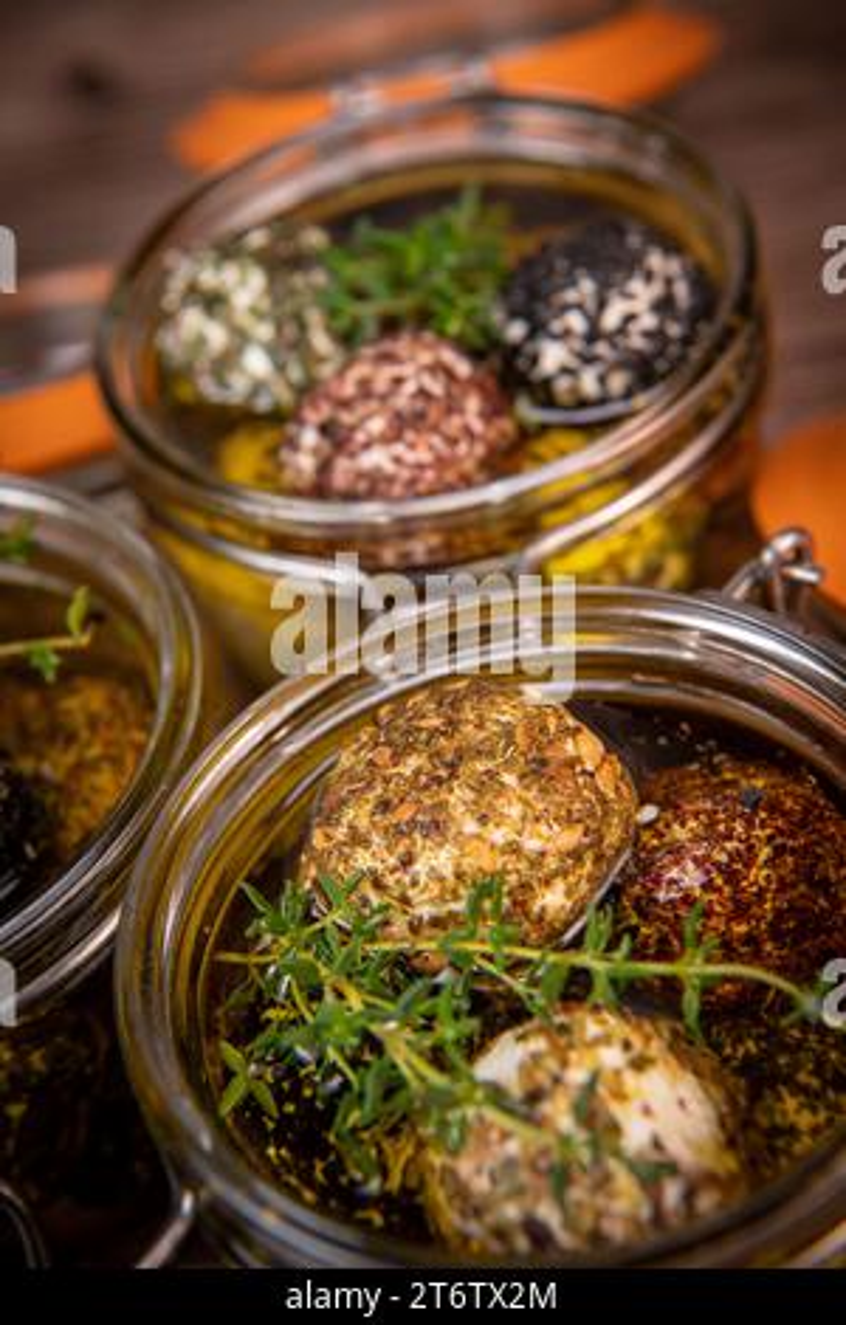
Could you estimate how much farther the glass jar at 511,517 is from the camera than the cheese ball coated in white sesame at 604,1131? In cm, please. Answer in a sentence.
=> Subtracting the depth of the cheese ball coated in white sesame at 604,1131 from that of the glass jar at 511,517 gives 7.9 cm.
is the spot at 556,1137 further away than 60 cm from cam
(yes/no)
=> no
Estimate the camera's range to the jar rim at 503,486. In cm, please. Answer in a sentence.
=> The jar rim at 503,486 has a depth from the camera of 33.5 cm.
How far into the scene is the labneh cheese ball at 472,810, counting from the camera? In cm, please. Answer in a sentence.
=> The depth of the labneh cheese ball at 472,810 is 28.8 cm.
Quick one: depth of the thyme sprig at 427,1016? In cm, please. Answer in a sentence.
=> From the lens, the thyme sprig at 427,1016 is about 28.2 cm away.
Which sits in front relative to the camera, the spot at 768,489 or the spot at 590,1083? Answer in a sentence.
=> Of the spot at 590,1083 and the spot at 768,489, the one nearer the lens is the spot at 590,1083.
